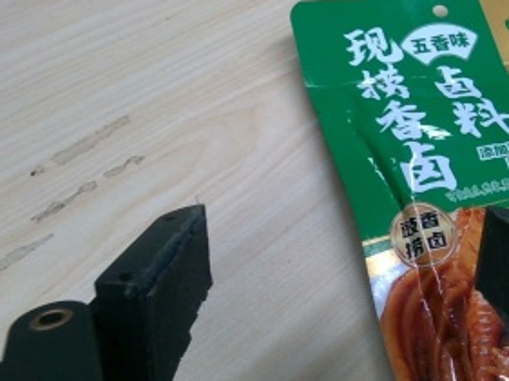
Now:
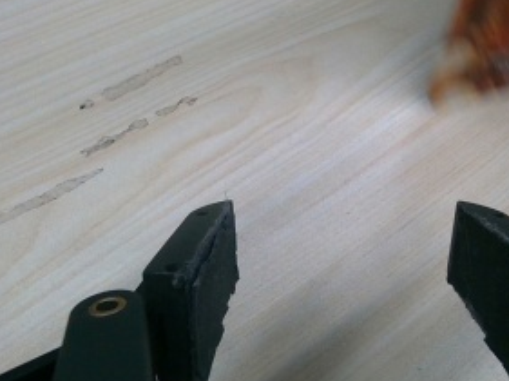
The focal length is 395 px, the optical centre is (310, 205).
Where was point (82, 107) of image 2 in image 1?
[33, 174]
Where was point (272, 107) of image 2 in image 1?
[216, 161]
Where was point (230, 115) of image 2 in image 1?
[176, 171]
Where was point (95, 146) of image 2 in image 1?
[45, 211]
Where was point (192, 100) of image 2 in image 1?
[140, 159]
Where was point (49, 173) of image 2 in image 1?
[0, 242]
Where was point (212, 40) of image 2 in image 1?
[159, 98]
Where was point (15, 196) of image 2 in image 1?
out of view
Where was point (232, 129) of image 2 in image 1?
[178, 185]
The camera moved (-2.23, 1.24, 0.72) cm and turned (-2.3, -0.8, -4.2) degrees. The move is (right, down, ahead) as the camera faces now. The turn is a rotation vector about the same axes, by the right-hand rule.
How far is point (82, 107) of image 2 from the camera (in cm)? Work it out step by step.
Same point in image 1: (33, 174)
Lens distortion: small
Without the rotation = (33, 174) rotated by (2.3, 0.8, 4.2) degrees = (43, 138)
Disparity in x = 43 - 82 = -39 px
Pixels from centre = 43 - 310 = -267 px
Depth = (focal length × move right - pixels from centre × move ahead) / disparity = (395 × (-2.23) - (-267) × 0.72) / (-39) = (-880.85 - (-192.24)) / (-39) = -688.61 / (-39) = 17.7 cm
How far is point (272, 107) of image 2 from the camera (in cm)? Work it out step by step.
Same point in image 1: (216, 161)
Lens distortion: small
Without the rotation = (216, 161) rotated by (2.3, 0.8, 4.2) degrees = (225, 138)
Disparity in x = 225 - 272 = -47 px
Pixels from centre = 225 - 310 = -85 px
Depth = (focal length × move right - pixels from centre × move ahead) / disparity = (395 × (-2.23) - (-85) × 0.72) / (-47) = (-880.85 - (-61.2)) / (-47) = -819.65 / (-47) = 17.4 cm
